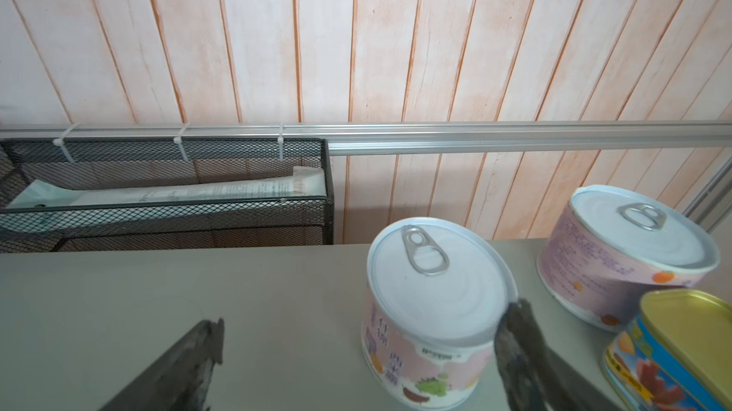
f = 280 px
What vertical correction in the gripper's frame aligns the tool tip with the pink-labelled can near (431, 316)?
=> 0.026 meters down
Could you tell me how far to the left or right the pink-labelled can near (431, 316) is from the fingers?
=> 0.036 meters right
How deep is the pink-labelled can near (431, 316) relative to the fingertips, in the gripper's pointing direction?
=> 0.025 meters
